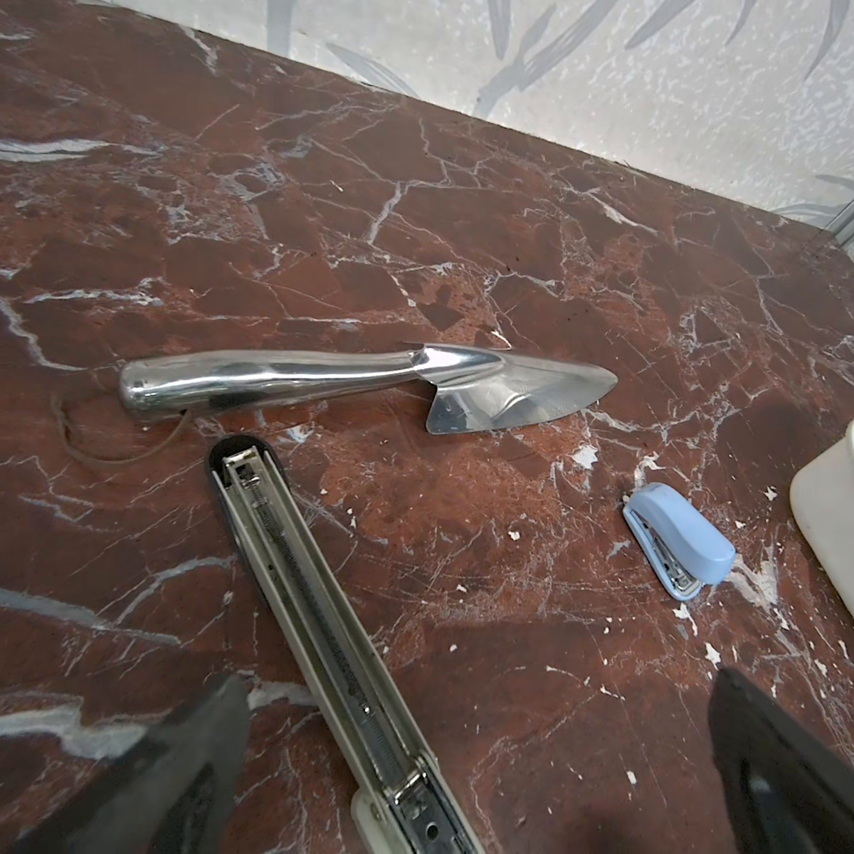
A curtain is raised over the photo from its bottom edge. Which of the long beige stapler at (306, 592) or the shiny metal trowel at (359, 378) gets covered first?
The long beige stapler
Passing an item from the spot of the long beige stapler at (306, 592) to the spot of the blue mini stapler at (679, 539), which image direction does it move: left or right?
Right
Which vertical edge of the frame is not the closest one to the blue mini stapler at (679, 539), left or right?
Left
To bring the long beige stapler at (306, 592) and the gripper together by moving only the gripper, which way should it go in the camera view: right or left?
Left
